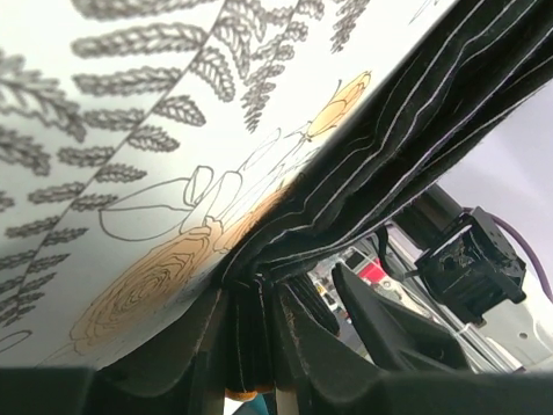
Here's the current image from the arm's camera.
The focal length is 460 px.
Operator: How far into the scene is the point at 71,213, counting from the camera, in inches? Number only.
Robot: 2.0
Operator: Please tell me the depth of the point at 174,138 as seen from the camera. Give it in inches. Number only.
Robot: 2.2
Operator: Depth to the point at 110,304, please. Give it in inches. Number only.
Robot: 3.4
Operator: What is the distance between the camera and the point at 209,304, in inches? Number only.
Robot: 4.5
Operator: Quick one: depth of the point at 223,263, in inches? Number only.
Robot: 5.3
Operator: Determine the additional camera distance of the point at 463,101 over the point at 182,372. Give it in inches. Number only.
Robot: 1.8
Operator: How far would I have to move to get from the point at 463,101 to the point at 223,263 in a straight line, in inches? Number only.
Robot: 3.1
